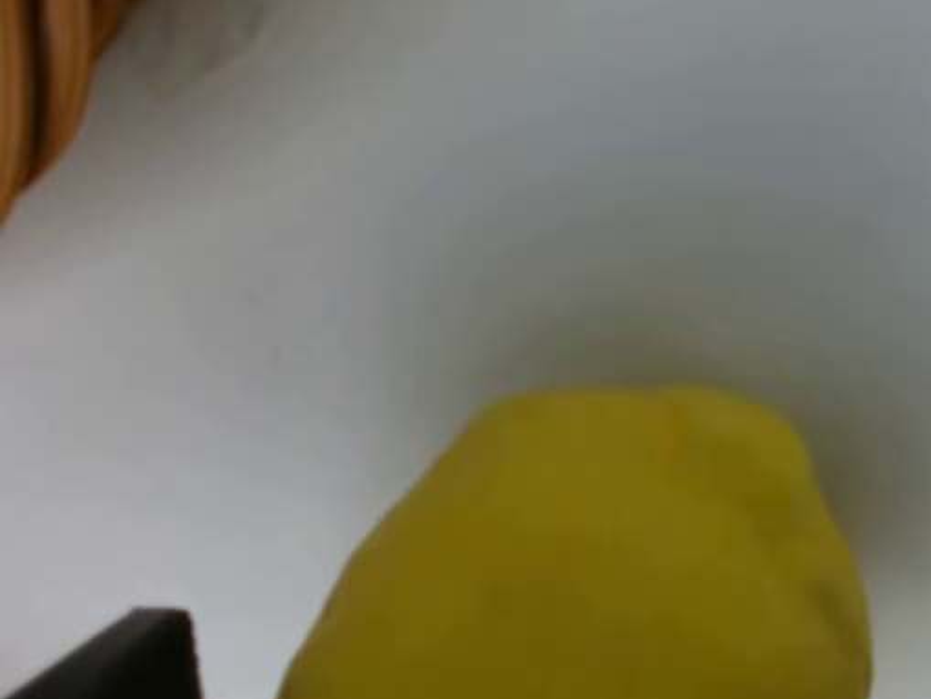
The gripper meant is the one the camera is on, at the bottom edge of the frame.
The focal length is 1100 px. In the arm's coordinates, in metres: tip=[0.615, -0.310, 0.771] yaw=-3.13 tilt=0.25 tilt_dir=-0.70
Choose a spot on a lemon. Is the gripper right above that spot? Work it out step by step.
Lemon: pixel (588, 613)
Spot straight below the gripper: (628, 666)
Gap right in the picture ≈ -0.001 m
Gap up in the picture ≈ 0.015 m
Picture right, in the arm's axes = (cos(yaw), sin(yaw)) = (cos(-3.13), sin(-3.13)) = (-1.000, -0.012)
Picture up, in the arm's axes = (-sin(yaw), cos(yaw)) = (0.012, -1.000)
Move = gap right × picture right + gap up × picture up = -0.001 × (-1.000, -0.012) + 0.015 × (0.012, -1.000) = (0.001, -0.015) m
New position = tip + move = (0.615, -0.310) + (0.001, -0.015) = (0.616, -0.325) m
Length of the move = √(0.001² + (-0.015)²) = 0.015 m
Lined up (within 0.02 m)? 0.015 < 0.02, so yes
